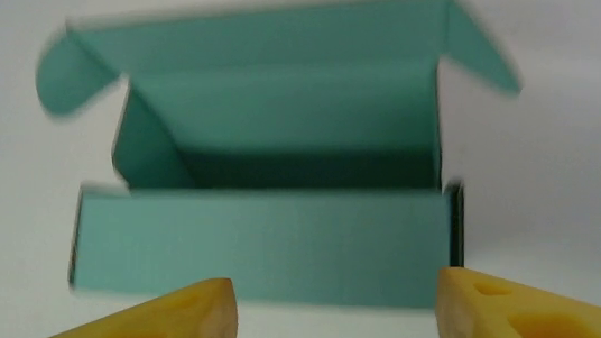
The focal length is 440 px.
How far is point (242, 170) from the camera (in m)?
0.244
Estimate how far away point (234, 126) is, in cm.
21.6
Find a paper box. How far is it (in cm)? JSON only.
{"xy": [265, 237], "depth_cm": 15.4}
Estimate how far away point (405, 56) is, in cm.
16.6
